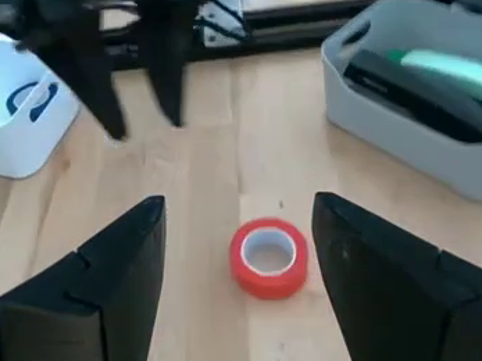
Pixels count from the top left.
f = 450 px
Across and up/down, how far is the red roll seen at column 267, row 257 from where the TCP is pointing?
right 4.9 cm and down 16.8 cm
Hey, is the green-topped stapler seen at column 450, row 77 within 23 cm of your fingertips right now? Write 1 for yes and 0 for no.
0
Can you tell how far the red roll seen at column 267, row 257 is from the camera?
37.0 cm
